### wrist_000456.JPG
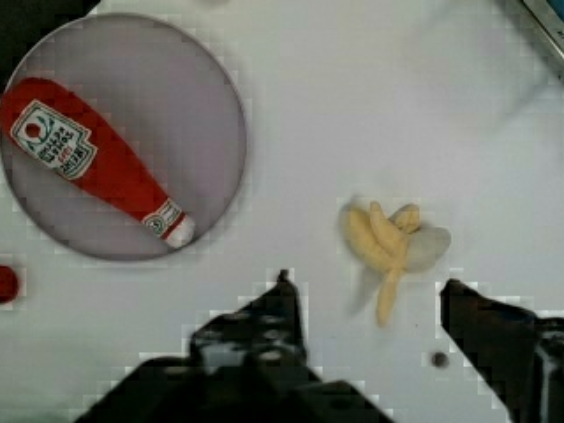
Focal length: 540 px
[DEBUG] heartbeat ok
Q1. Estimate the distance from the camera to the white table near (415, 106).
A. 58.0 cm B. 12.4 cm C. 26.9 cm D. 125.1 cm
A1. A

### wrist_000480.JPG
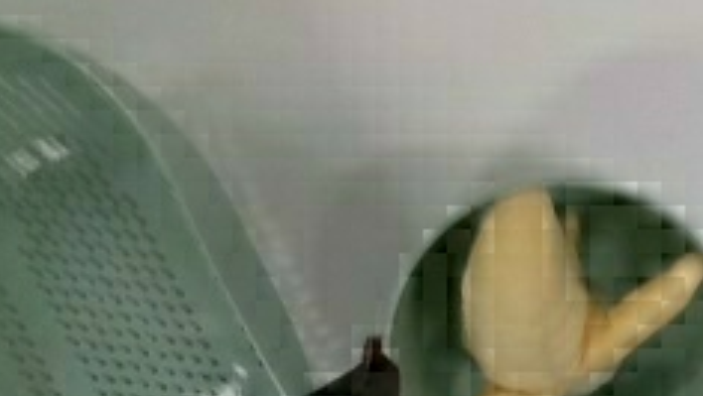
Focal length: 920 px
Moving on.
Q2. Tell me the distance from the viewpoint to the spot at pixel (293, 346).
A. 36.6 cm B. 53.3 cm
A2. A

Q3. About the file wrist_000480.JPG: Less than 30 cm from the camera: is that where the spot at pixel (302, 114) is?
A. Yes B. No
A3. B

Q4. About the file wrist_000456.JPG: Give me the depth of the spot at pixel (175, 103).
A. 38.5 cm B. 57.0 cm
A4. B

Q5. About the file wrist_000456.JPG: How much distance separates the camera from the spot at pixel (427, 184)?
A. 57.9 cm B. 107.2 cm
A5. A

